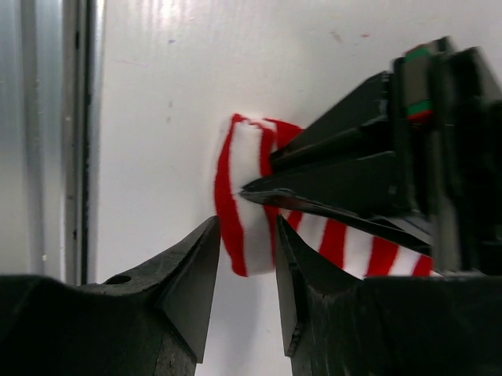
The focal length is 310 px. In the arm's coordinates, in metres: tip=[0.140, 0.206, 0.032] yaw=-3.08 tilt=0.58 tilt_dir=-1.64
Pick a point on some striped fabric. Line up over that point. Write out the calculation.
Striped fabric: pixel (361, 254)
Spot straight below the gripper: (244, 205)
Gap right in the image ≈ 0.073 m
Gap up in the image ≈ -0.036 m
Image right, in the arm's axes = (cos(yaw), sin(yaw)) = (cos(-3.08), sin(-3.08)) = (-0.998, -0.062)
Image up, in the arm's axes = (-sin(yaw), cos(yaw)) = (0.062, -0.998)
Move = gap right × image right + gap up × image up = 0.073 × (-0.998, -0.062) + (-0.036) × (0.062, -0.998) = (-0.075, 0.031) m
Goal = tip + move = (0.140, 0.206) + (-0.075, 0.031) = (0.065, 0.237) m
Distance to move = √((-0.075)² + 0.031²) = 0.081 m
Lined up before the move (within 0.02 m)? 0.081 ≥ 0.02, so no
